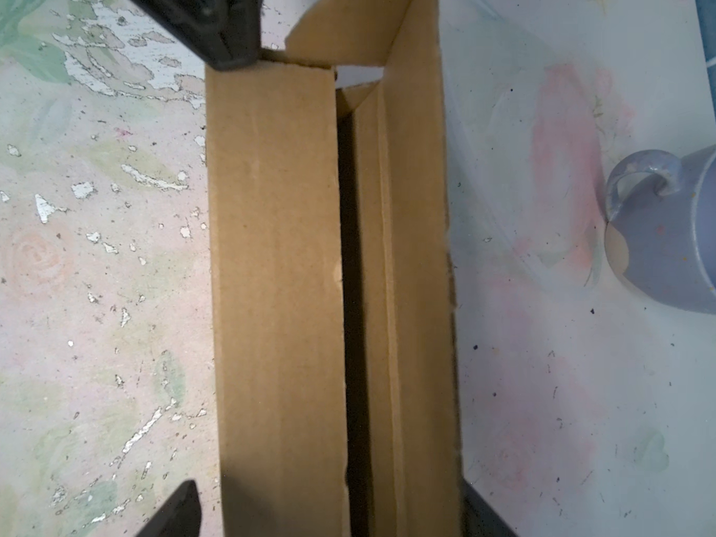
Prompt: Please tell me the depth of the spot at column 273, row 370 as seen from the camera. Answer in mm. Digits only.
Response: 100

Prompt: Measured from the camera, is the spot at column 619, row 474 farther than the spot at column 288, row 489?
Response: yes

Prompt: Which has more distance from the camera: the spot at column 618, row 416 or the spot at column 56, row 84?
Response: spot at column 618, row 416

Prompt: Please identify which of the spot at column 88, row 23 and the spot at column 698, row 57 is nearest the camera.
Response: spot at column 88, row 23

Prompt: Distance between the spot at column 619, row 474 and the spot at column 698, row 57 please
Answer in mm. Digits only.
Response: 382

Prompt: Could you tell me how far apart the spot at column 273, row 370 and the spot at column 88, row 23 really are? Answer in mm. Digits only.
Response: 252

